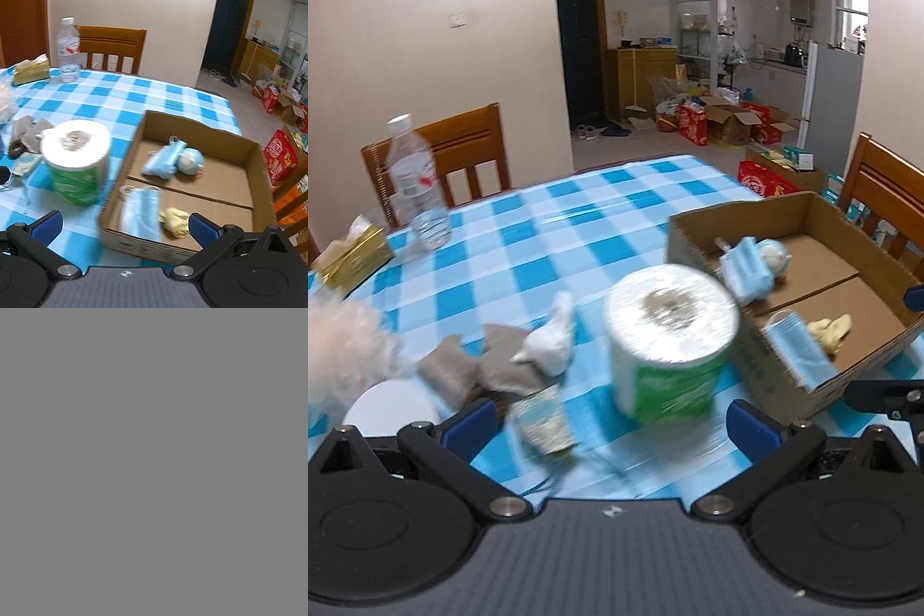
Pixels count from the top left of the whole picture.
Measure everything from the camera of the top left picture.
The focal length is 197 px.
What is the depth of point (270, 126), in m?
2.111
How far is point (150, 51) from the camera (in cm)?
188.1
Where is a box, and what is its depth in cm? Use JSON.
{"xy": [262, 172], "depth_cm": 31.4}
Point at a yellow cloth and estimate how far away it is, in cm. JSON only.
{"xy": [173, 219], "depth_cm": 27.5}
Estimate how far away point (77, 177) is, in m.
0.257
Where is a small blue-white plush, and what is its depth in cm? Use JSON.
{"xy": [191, 158], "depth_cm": 32.3}
